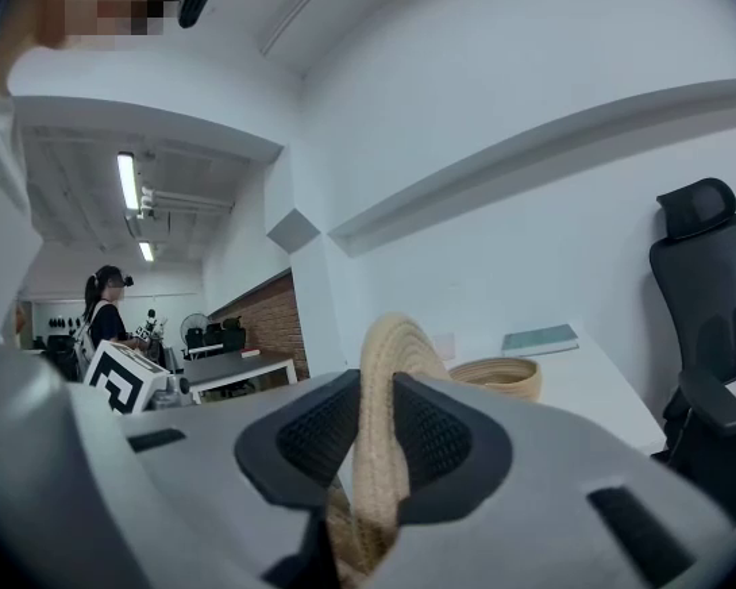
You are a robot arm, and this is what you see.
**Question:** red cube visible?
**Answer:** No.

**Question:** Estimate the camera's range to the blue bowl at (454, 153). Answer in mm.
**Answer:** No blue bowl in this image.

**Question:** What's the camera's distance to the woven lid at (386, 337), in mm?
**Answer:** 123

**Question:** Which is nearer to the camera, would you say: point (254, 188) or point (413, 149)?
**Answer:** point (413, 149)

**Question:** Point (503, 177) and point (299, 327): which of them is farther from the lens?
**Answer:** point (299, 327)

